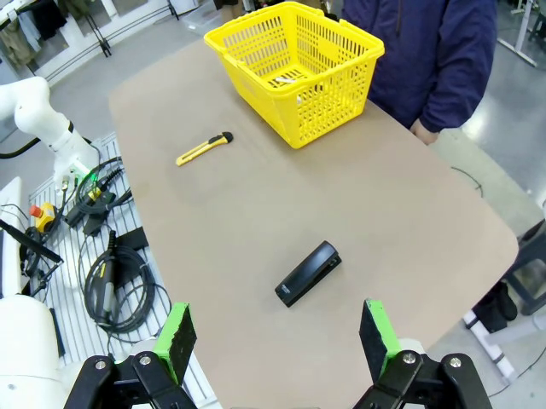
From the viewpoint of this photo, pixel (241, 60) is 0.72 metres away.
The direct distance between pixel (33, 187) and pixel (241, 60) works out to 2.66 metres.
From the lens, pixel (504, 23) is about 2.35 metres away.
